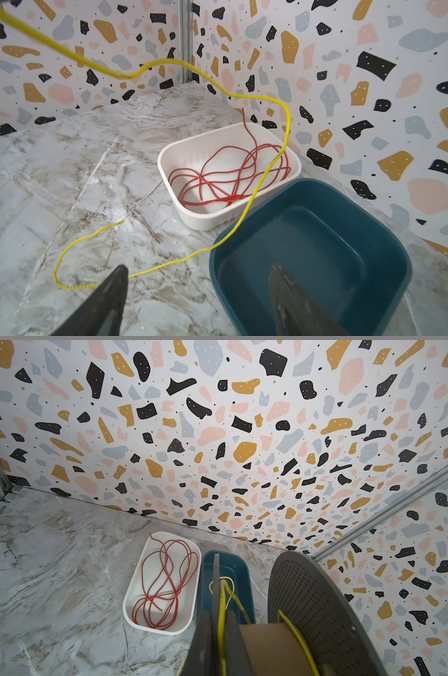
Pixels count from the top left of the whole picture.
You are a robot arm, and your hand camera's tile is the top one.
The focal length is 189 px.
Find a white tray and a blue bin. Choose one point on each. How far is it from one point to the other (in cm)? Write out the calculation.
White tray: at (196, 218), depth ≈ 26.1 cm
Blue bin: at (313, 189), depth ≈ 31.9 cm
Offset across the image ≈ 19.8 cm
Depth offset = 31.9 - 26.1 = 5.8 cm
Straight-line distance = √(offset across the image² + depth offset²) = √(19.8² + 5.8²) = 20.6 cm
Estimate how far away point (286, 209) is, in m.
0.34
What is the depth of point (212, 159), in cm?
41.5
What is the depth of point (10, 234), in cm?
30.0
